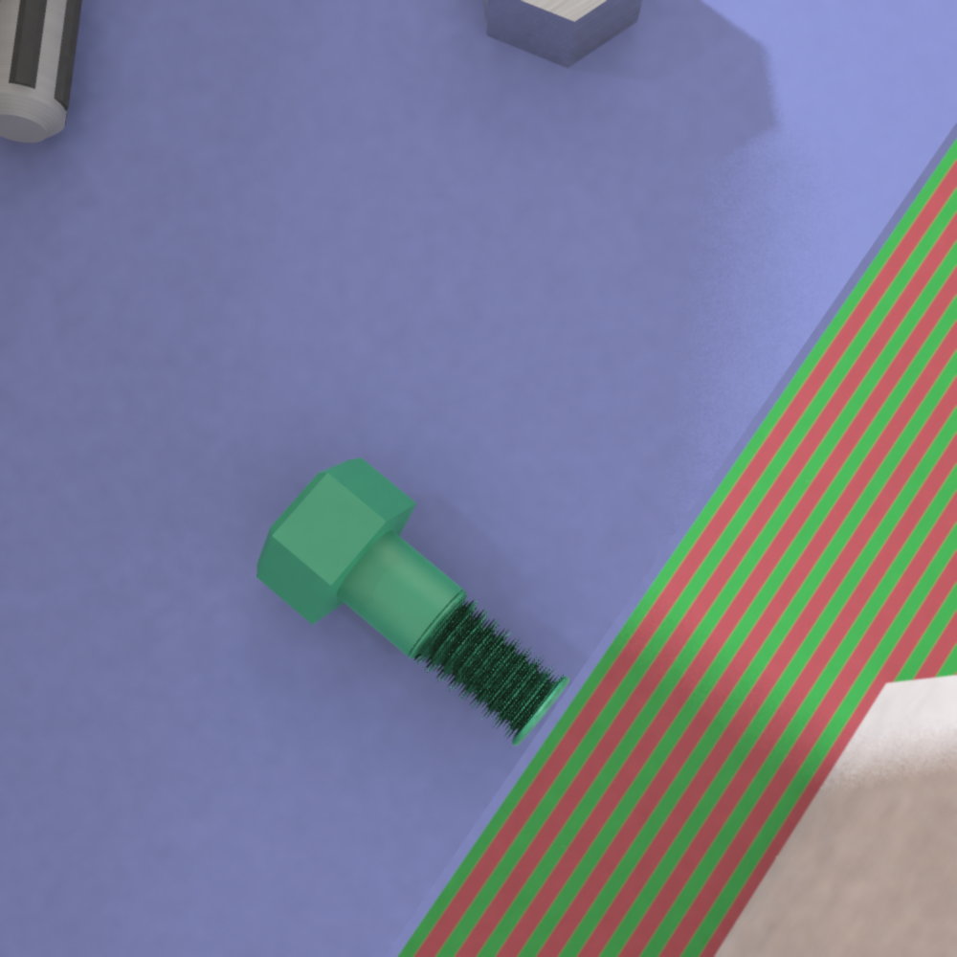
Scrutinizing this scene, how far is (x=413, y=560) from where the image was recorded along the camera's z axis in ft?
0.69

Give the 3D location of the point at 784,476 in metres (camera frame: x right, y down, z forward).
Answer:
(0.230, -0.002, 0.893)

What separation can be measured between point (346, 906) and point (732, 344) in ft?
0.43

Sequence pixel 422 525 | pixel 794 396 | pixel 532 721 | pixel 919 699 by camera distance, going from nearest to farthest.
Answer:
pixel 532 721 < pixel 422 525 < pixel 919 699 < pixel 794 396

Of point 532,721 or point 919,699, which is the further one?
point 919,699

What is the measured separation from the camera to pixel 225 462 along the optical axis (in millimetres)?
231

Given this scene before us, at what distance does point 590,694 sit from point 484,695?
66.6 cm

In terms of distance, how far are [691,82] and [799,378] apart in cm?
69.0

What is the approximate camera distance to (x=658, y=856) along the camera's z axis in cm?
83.5

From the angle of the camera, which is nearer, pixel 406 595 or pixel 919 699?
pixel 406 595

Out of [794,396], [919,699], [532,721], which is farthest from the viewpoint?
[794,396]

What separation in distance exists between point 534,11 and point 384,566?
0.12 meters

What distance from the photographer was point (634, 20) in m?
0.25

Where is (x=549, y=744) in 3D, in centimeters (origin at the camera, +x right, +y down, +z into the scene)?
(5.1, 19.1, 85.0)

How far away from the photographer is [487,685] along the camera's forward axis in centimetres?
20.6

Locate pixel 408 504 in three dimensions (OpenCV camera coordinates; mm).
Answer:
(-13, 5, 214)

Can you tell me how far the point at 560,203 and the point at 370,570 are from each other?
0.290 feet

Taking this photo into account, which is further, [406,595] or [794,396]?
[794,396]

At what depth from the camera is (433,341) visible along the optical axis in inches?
9.30

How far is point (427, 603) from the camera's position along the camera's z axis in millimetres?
205

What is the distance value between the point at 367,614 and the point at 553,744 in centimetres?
66.7

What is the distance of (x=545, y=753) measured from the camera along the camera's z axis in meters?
0.85

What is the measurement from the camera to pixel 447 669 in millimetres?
206
